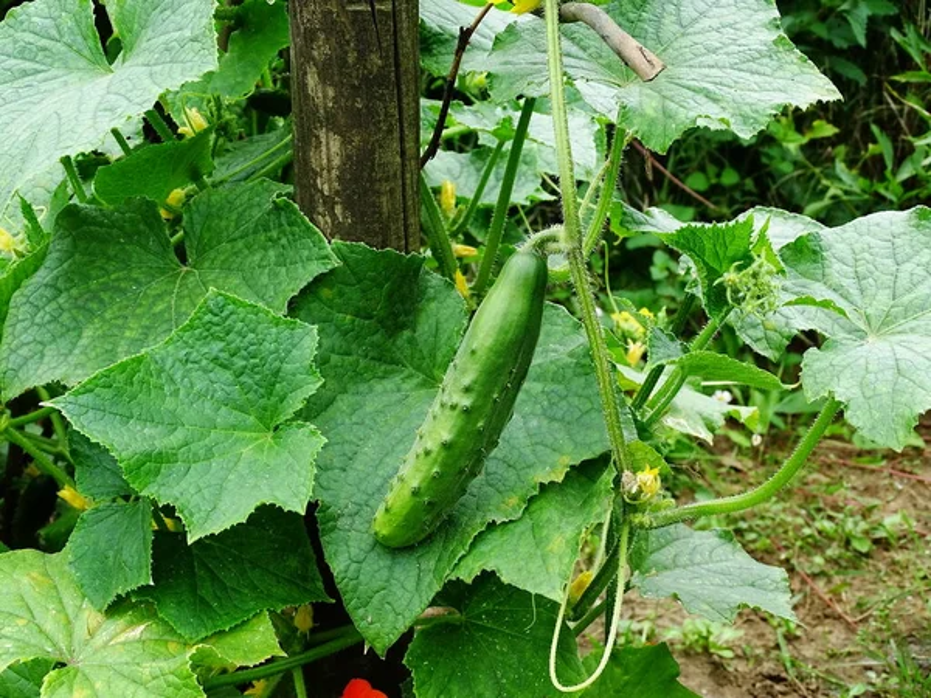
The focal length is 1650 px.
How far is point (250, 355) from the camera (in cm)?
77.1
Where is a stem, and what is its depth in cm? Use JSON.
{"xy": [505, 197], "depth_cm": 90.9}
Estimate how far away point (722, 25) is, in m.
0.782
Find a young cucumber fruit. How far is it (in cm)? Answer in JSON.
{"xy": [469, 405], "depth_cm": 73.5}
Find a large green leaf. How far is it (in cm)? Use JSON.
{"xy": [387, 414], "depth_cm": 80.5}
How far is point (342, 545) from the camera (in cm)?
77.7
